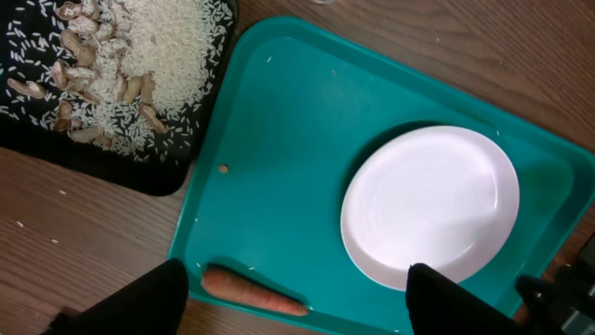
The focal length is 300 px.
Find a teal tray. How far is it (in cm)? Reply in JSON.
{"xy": [319, 99], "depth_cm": 28.8}
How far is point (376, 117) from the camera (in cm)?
29.8
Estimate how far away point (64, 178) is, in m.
0.29
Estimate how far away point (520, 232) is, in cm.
35.1
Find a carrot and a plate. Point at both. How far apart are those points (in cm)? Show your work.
Carrot: pixel (224, 284), depth ≈ 31.3 cm
Plate: pixel (430, 209), depth ≈ 33.0 cm
Difference across the image ≈ 23.4 cm
Depth difference = 33.0 - 31.3 = 1.7 cm
Straight-line distance = sqrt(difference across the image^2 + depth difference^2) = sqrt(23.4^2 + 1.7^2) = 23.5 cm
